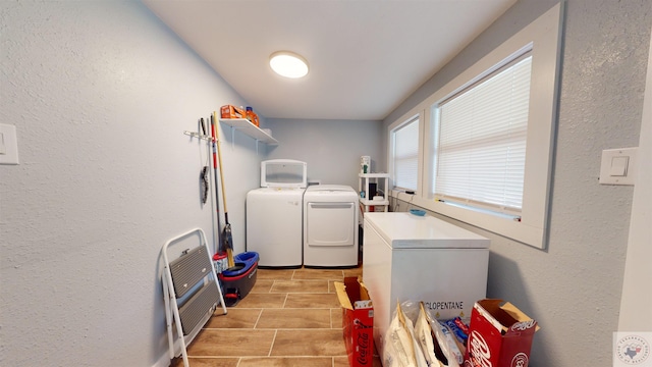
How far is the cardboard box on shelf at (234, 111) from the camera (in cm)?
174.0
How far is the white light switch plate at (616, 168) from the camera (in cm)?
61.3
